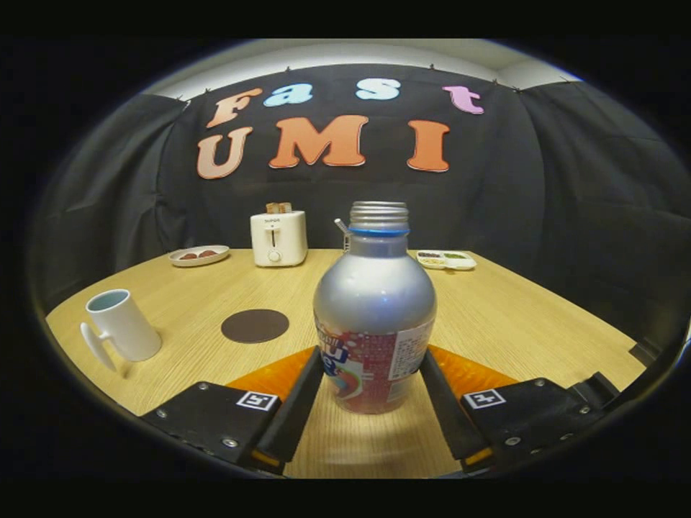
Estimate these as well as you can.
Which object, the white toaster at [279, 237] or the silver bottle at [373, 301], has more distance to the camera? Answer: the white toaster
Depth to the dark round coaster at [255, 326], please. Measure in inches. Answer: approx. 11 in
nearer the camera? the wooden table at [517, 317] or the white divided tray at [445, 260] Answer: the wooden table
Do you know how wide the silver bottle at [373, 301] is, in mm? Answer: approx. 62 mm
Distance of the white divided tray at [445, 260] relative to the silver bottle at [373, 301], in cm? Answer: approx. 52 cm
